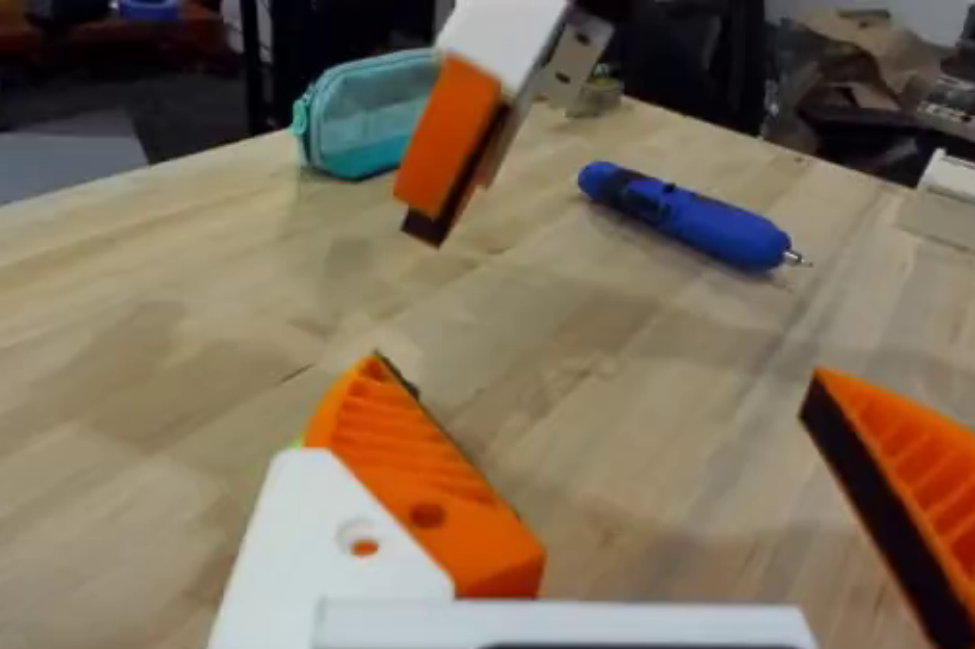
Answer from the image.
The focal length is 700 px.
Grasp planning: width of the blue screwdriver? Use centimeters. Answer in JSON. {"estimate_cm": 4.5}
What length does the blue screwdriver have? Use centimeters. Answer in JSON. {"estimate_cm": 21.1}
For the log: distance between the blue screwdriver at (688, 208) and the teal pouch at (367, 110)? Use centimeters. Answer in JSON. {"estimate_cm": 31.0}
